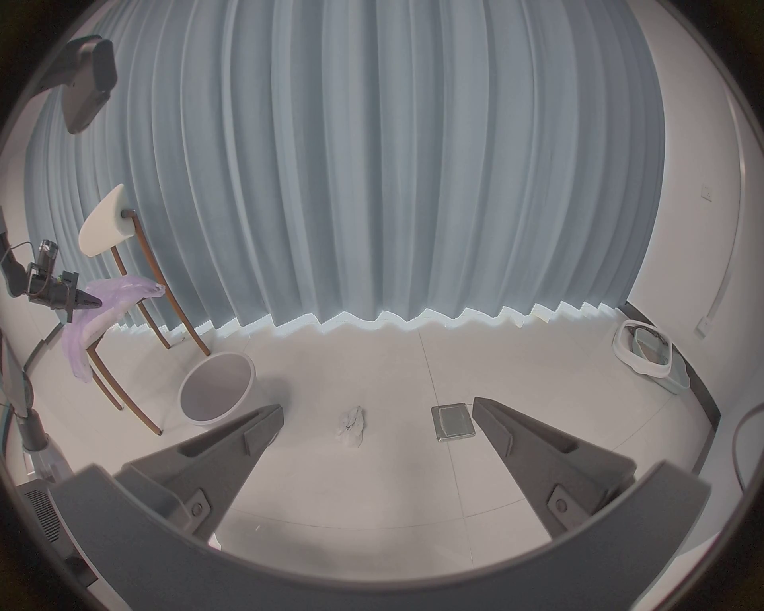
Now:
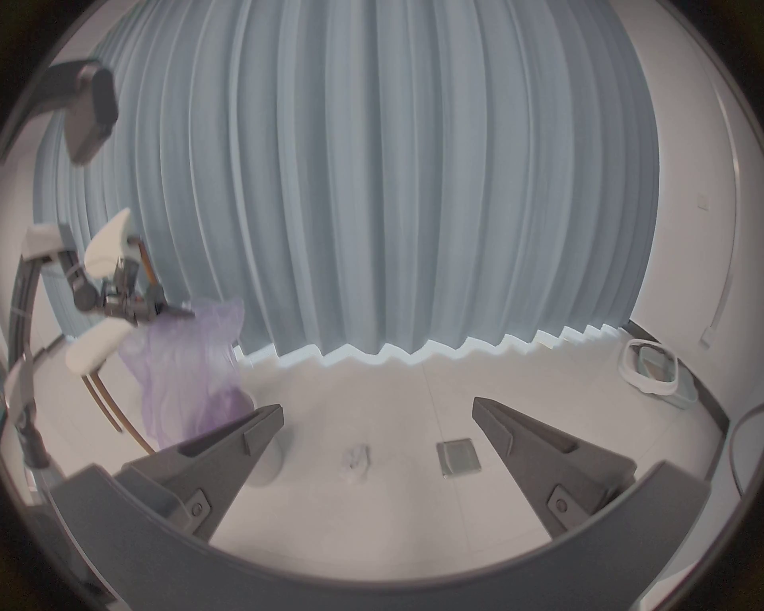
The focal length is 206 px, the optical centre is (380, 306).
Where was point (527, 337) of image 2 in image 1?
[525, 310]
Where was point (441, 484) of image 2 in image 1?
[435, 447]
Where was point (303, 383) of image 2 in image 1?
[300, 350]
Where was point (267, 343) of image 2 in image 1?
[264, 314]
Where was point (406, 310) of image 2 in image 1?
[403, 277]
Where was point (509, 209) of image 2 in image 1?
[509, 177]
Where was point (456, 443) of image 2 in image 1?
[451, 407]
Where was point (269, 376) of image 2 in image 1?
[266, 344]
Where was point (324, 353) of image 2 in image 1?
[321, 321]
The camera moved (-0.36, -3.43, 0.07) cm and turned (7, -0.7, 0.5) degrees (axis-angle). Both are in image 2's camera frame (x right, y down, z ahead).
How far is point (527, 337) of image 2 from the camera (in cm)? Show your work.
Match in image 1: (525, 310)
Lens distortion: too large to triangulate
Depth by eye: about 84.4 cm
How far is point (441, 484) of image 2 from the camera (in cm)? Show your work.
Match in image 1: (435, 447)
Lens distortion: too large to triangulate
Depth by eye: about 44.2 cm
